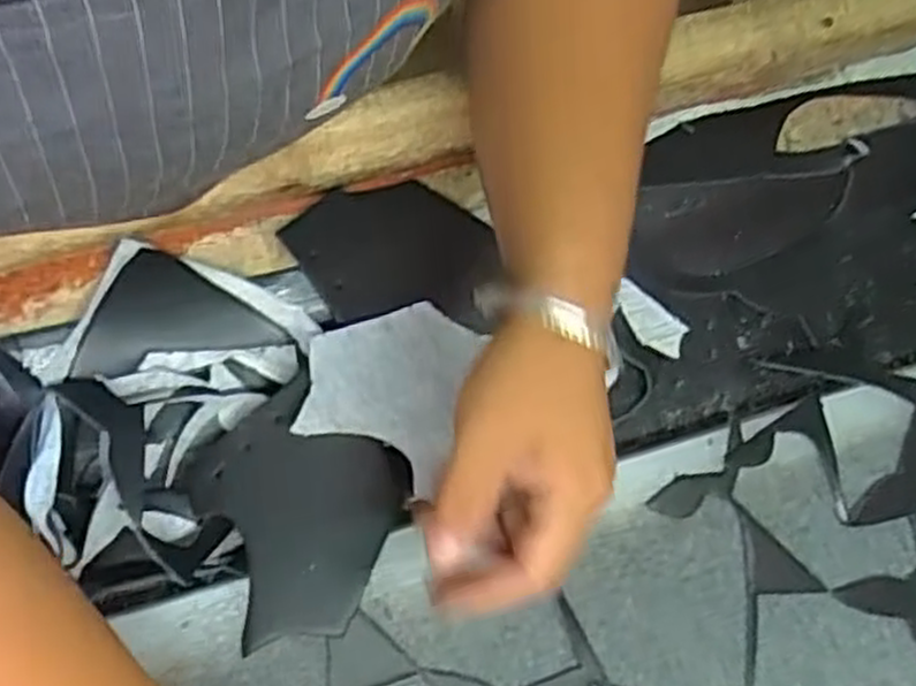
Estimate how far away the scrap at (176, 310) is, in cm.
46.1
